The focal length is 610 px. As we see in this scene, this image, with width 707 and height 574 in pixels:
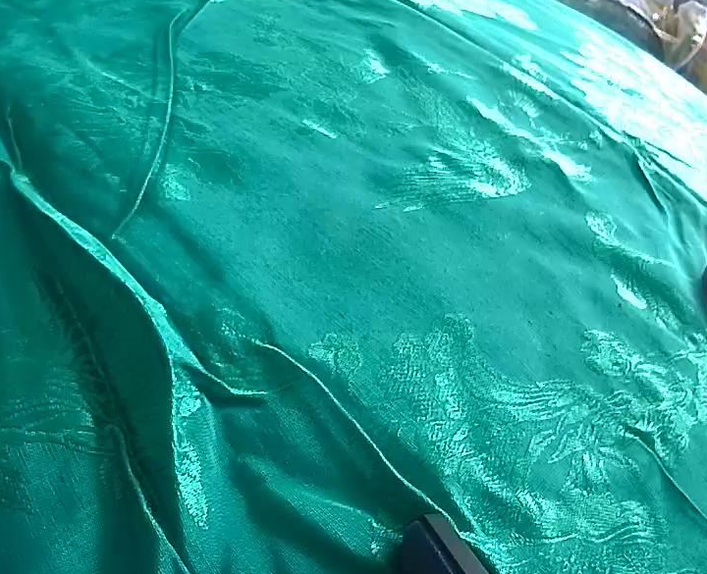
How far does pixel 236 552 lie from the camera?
0.11 meters

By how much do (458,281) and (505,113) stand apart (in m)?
0.12

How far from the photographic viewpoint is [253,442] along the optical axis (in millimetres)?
125

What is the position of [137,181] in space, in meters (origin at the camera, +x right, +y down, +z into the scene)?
(-0.065, -0.034, 0.178)

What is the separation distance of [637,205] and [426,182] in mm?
100

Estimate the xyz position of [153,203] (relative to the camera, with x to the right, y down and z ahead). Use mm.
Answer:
(-58, -26, 172)

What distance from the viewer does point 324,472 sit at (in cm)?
12.4

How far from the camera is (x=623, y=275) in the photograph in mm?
200

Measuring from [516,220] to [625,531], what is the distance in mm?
111

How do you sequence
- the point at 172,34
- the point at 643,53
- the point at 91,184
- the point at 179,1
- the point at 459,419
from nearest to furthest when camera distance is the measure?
the point at 459,419 < the point at 91,184 < the point at 172,34 < the point at 179,1 < the point at 643,53

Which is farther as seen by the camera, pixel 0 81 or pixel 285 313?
pixel 0 81

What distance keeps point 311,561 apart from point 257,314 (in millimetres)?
64

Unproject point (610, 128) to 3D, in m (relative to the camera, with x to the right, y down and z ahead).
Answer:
(0.135, -0.081, 0.285)

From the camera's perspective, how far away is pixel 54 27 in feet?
0.84

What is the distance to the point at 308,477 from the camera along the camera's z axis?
0.401 ft

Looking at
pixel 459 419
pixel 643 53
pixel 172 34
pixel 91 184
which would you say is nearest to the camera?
pixel 459 419

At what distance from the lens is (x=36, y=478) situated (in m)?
0.11

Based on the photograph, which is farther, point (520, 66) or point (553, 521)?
point (520, 66)

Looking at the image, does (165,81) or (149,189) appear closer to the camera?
(149,189)

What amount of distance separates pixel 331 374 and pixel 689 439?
11.0cm

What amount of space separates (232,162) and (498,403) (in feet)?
0.37

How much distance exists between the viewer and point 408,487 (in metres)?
0.13

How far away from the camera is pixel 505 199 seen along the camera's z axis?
0.702 feet
